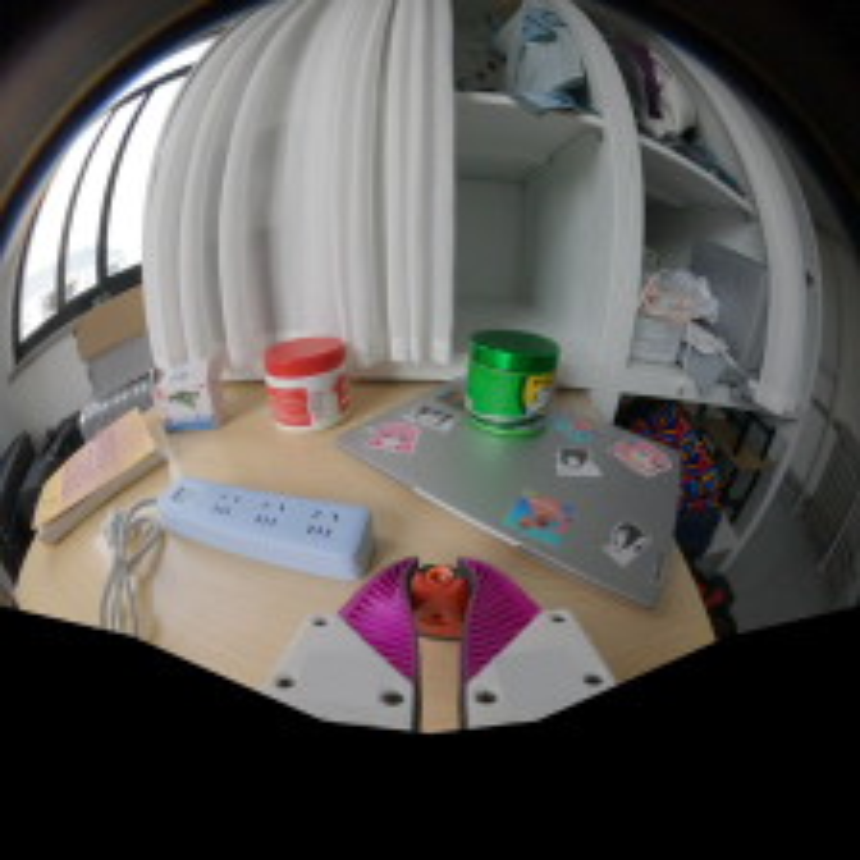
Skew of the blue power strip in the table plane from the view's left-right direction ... 5°
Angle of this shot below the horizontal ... 31°
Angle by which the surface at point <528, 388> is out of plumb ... 2°
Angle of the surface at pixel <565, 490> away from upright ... 89°
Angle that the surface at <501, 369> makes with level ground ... 86°
